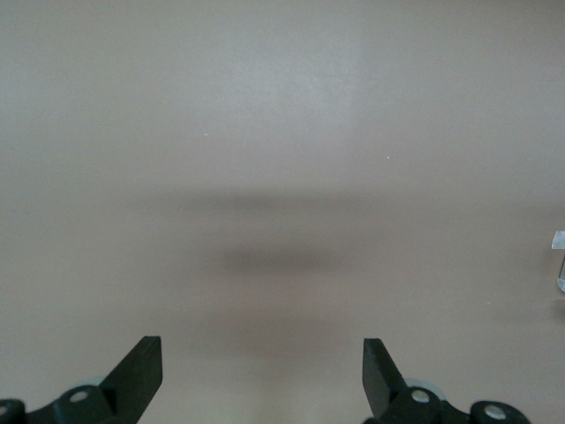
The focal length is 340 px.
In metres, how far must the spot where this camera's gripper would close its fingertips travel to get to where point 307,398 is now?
0.545

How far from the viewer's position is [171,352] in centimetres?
60.4

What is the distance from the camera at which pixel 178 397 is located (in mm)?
628

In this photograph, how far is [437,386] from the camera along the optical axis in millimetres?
626

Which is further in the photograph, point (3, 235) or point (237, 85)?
point (3, 235)

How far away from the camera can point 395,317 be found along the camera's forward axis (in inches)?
23.23

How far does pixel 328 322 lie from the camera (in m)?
0.592

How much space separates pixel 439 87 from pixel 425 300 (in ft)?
1.132

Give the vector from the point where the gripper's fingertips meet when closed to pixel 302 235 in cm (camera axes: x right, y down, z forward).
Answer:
(3.8, -3.1, 38.8)

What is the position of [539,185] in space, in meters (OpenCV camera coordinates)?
(0.402, -0.047, 0.535)

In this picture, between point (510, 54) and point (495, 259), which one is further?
point (495, 259)

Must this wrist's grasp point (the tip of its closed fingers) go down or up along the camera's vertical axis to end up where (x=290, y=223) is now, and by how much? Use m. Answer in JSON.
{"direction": "up", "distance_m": 0.051}

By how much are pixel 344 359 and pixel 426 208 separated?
302 mm

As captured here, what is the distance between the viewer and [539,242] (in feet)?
1.833

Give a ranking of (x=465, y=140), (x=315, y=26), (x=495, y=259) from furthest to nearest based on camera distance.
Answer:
(x=495, y=259) → (x=465, y=140) → (x=315, y=26)

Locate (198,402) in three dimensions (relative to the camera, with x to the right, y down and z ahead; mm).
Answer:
(-162, 346, 631)

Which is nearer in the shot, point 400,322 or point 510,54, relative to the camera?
point 510,54

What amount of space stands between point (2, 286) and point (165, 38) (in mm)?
488

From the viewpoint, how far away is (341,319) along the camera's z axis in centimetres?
59.0

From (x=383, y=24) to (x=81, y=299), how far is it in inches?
25.27

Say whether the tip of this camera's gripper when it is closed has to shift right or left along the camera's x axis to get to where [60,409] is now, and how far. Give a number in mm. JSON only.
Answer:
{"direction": "left", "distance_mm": 54}

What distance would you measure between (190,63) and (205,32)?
0.047 m

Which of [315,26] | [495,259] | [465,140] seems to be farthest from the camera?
[495,259]

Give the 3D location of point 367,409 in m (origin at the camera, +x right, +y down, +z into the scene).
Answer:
(0.155, 0.363, 0.637)

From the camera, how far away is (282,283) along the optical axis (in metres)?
0.573

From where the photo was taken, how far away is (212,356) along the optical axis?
60.7 centimetres

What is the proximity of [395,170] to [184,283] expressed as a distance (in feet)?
1.272
